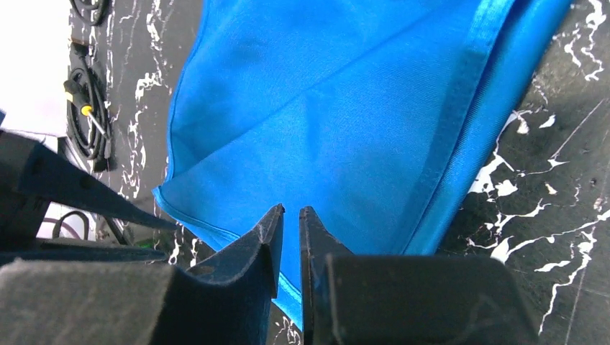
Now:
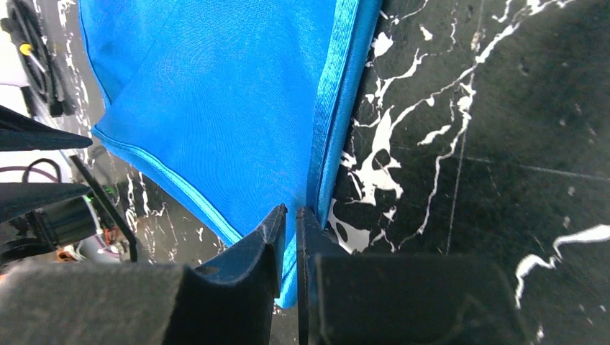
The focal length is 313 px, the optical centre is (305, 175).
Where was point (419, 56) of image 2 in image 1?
[543, 204]
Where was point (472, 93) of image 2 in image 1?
[593, 240]
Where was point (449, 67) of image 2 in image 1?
[571, 217]
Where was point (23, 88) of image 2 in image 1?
[59, 138]
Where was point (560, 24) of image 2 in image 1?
out of view
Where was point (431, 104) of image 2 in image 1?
[551, 242]
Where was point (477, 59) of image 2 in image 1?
[599, 217]
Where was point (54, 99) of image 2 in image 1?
[102, 156]
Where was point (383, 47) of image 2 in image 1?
[508, 190]
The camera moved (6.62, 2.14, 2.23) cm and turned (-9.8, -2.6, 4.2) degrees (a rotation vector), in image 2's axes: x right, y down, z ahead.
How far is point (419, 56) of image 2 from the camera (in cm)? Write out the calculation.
In image 1: (543, 204)
Lens distortion: small
Corrected for the turn = (543, 204) rotated by (9.8, 2.6, -4.2) degrees = (567, 132)
Shift in x = 567 - 419 = 148 px
Pixels from centre = 567 - 305 = 262 px
Depth = (focal length * move right - pixels from centre * move ahead) / shift = (313 * 6.62 - 262 * 2.23) / 148 = (2072.06 - 584.26) / 148 = 1487.8 / 148 = 10.1 cm
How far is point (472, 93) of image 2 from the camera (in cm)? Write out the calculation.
In image 1: (593, 240)
Lens distortion: small
Corrected for the turn = (593, 240) rotated by (9.8, 2.6, -4.2) degrees = (618, 165)
Shift in x = 618 - 472 = 146 px
Pixels from centre = 618 - 305 = 313 px
Depth = (focal length * move right - pixels from centre * move ahead) / shift = (313 * 6.62 - 313 * 2.23) / 146 = (2072.06 - 697.99) / 146 = 1374.07 / 146 = 9.4 cm
